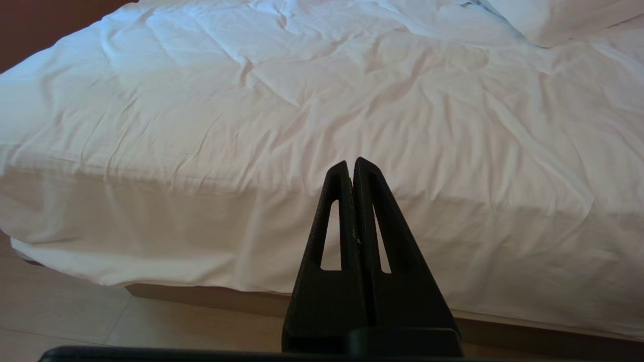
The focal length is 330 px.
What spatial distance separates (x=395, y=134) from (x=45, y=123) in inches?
21.44

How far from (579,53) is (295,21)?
60.1cm

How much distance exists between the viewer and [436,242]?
435mm

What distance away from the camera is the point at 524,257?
41.9 centimetres

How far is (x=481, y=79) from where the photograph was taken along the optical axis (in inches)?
21.88

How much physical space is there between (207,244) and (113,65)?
1.341 feet

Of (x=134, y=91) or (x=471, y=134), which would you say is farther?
(x=134, y=91)

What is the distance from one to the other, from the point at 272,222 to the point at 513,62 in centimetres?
52.9

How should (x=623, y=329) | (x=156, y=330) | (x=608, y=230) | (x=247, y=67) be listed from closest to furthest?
(x=608, y=230) → (x=623, y=329) → (x=247, y=67) → (x=156, y=330)

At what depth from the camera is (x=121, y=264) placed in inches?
23.78

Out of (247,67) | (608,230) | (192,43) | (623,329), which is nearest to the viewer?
(608,230)

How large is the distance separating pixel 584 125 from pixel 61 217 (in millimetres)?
843

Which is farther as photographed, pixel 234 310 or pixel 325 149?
pixel 234 310

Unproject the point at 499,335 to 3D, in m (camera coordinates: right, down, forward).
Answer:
(0.359, 0.306, 0.659)

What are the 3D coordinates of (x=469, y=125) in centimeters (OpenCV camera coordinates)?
(20.6, -8.2, 45.8)

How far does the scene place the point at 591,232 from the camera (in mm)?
387

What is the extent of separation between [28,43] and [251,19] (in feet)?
4.181

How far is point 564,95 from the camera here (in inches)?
20.05

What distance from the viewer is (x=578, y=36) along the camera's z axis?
660mm

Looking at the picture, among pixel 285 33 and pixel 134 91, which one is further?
pixel 285 33

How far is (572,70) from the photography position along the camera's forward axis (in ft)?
1.862

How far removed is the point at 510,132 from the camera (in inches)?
17.65

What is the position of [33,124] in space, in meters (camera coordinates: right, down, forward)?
(-0.458, -0.095, 0.520)
